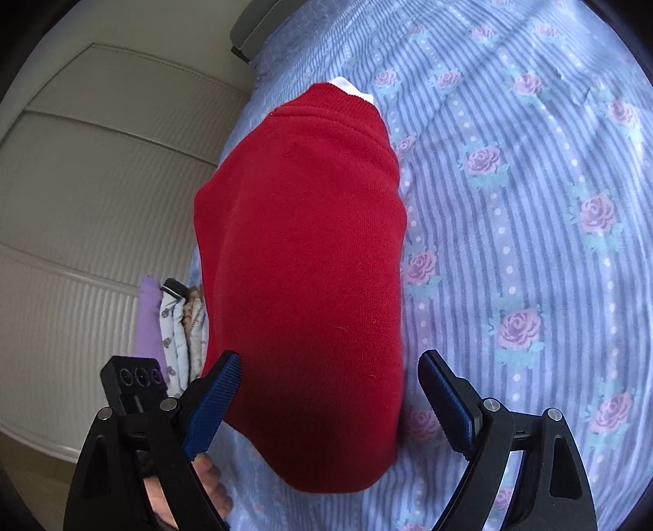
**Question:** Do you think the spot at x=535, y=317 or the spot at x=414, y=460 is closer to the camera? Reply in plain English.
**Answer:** That's the spot at x=535, y=317.

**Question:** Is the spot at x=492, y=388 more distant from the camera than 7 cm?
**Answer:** Yep.

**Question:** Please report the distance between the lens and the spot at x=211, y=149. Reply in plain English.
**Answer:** About 137.7 cm.

